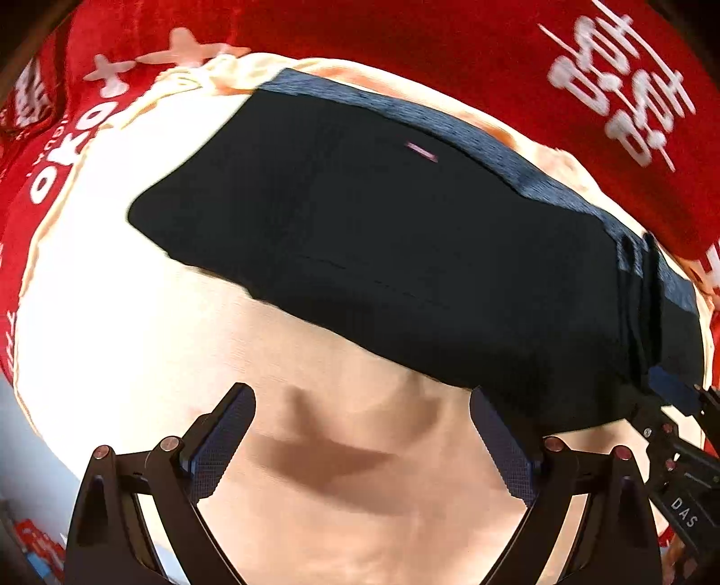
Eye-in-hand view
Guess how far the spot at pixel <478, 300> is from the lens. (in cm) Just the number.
16.4
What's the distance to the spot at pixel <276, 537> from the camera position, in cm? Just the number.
12.8
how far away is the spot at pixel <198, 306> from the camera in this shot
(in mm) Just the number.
148
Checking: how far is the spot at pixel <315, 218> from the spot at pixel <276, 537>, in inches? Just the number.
8.1
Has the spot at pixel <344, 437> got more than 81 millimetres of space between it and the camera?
Yes
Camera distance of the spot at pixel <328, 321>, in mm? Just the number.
159
